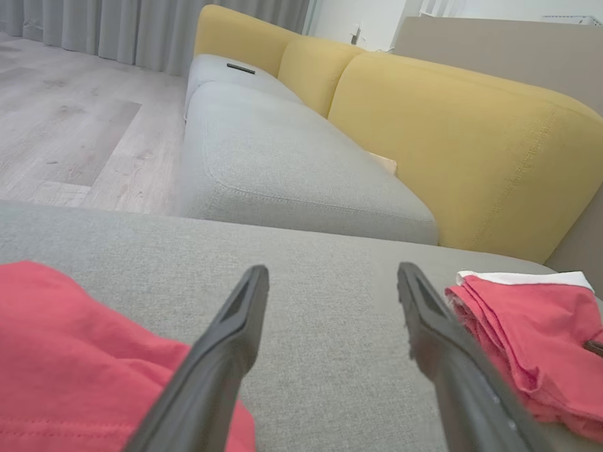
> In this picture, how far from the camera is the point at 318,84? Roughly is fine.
Depth: 176 centimetres.
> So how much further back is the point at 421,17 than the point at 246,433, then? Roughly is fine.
About 142 centimetres.
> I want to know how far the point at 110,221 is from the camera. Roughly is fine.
Roughly 36 centimetres from the viewpoint.
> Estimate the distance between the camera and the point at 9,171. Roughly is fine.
The camera is 107 centimetres from the point at 9,171.
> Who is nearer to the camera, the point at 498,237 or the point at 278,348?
The point at 278,348, I think.
